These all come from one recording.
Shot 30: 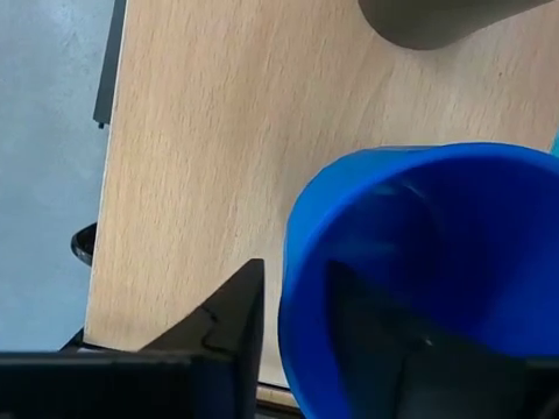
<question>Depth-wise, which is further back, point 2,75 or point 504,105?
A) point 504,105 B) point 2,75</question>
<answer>B</answer>
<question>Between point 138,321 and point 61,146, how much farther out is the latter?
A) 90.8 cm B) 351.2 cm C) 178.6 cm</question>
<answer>A</answer>
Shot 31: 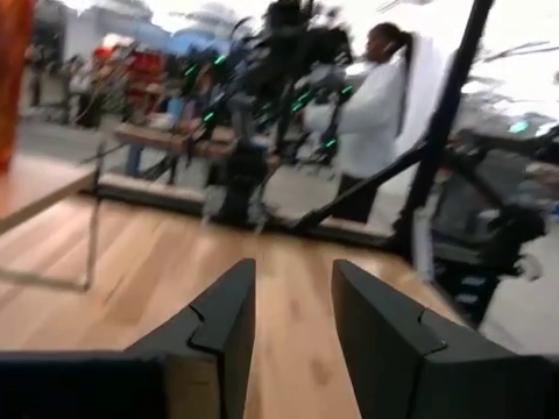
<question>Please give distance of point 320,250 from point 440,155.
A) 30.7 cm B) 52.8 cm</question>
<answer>A</answer>
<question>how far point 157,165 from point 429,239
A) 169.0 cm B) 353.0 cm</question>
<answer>A</answer>
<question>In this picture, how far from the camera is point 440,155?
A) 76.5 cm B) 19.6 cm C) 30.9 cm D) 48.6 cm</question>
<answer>A</answer>
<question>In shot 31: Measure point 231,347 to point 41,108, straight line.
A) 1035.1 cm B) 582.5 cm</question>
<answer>B</answer>
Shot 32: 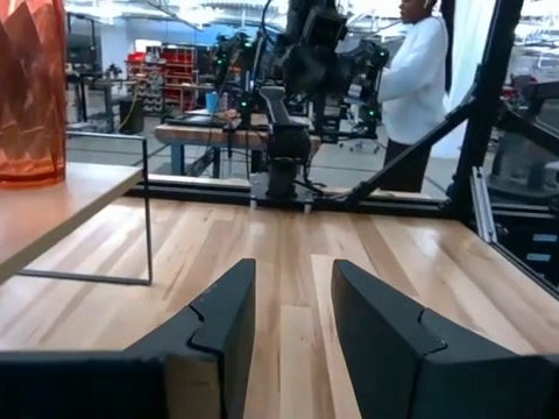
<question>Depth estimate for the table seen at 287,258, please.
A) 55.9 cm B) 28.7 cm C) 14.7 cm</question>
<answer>A</answer>
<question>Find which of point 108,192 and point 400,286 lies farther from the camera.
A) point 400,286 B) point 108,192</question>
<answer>A</answer>
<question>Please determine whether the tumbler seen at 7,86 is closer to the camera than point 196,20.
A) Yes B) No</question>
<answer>A</answer>
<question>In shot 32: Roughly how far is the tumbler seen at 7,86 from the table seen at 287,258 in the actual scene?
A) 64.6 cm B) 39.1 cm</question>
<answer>B</answer>
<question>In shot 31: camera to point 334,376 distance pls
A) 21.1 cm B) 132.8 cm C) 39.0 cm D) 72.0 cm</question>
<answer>C</answer>
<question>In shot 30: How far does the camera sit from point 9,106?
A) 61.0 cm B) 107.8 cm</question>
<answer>B</answer>
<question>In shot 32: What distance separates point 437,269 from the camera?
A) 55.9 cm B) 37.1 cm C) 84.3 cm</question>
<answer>A</answer>
